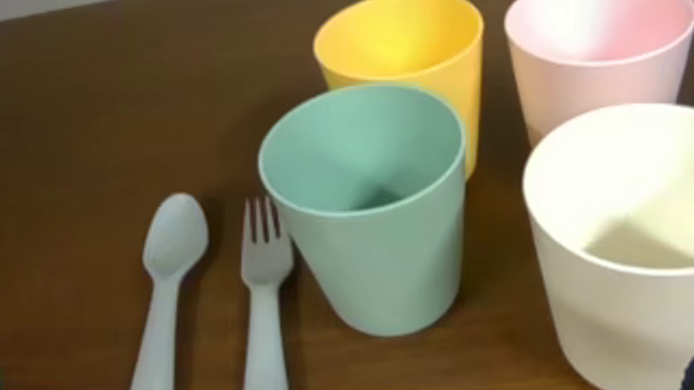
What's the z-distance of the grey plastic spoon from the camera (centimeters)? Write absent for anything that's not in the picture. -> 30.9
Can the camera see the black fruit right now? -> No
